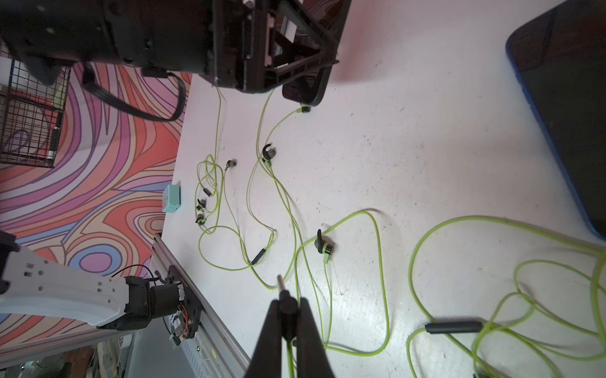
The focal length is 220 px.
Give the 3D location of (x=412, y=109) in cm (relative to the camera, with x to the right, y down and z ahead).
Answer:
(10.8, -7.4, 22.0)

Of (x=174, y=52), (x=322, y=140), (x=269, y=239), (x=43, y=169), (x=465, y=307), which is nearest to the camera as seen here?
(x=174, y=52)

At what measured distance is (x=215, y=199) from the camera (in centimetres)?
46.2

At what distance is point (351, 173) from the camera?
10.02 inches

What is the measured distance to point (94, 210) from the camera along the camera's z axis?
58.7cm

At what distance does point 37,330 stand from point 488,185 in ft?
3.178

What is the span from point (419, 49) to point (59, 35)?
0.285 m

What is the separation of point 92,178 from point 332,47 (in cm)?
73.3

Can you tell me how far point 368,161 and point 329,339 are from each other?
0.628ft

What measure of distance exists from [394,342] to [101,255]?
0.797 m

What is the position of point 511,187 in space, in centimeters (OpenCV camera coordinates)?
(15.4, -0.1, 16.8)

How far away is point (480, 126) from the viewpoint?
18.5 centimetres

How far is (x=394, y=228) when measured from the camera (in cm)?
21.6

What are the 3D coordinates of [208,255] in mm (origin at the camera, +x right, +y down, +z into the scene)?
(-203, 131, 449)

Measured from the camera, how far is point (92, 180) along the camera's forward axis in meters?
0.576

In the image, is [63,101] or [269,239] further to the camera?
[63,101]

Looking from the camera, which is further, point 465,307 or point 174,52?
point 465,307

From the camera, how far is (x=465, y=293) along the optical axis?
0.580ft

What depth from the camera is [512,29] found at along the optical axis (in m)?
0.180

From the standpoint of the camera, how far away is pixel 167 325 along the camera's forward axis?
1.586 ft

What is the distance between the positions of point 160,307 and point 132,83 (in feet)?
1.935

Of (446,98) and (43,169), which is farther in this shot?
(43,169)

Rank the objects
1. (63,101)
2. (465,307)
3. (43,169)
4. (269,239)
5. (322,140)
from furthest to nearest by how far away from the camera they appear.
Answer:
1. (43,169)
2. (63,101)
3. (269,239)
4. (322,140)
5. (465,307)
